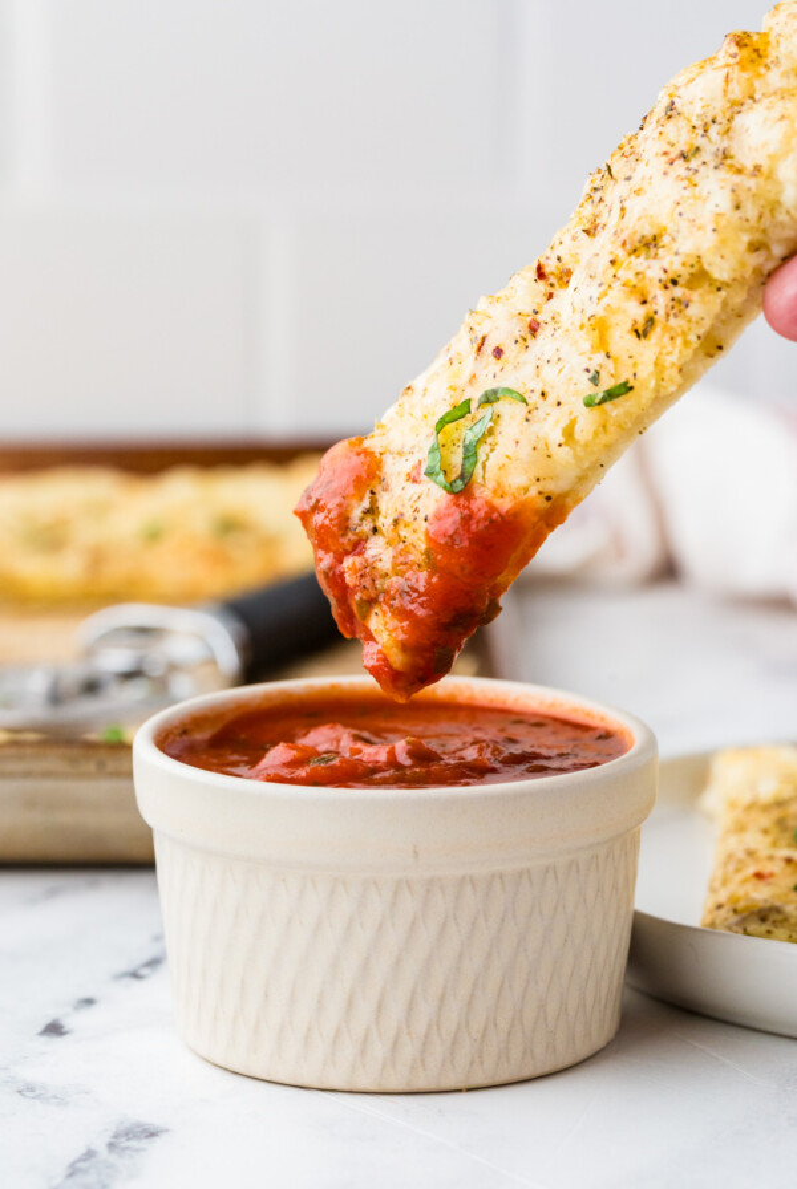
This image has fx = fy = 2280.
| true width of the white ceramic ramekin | 81 millimeters |
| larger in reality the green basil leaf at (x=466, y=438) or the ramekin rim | the ramekin rim |
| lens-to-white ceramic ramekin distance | 391 millimeters |
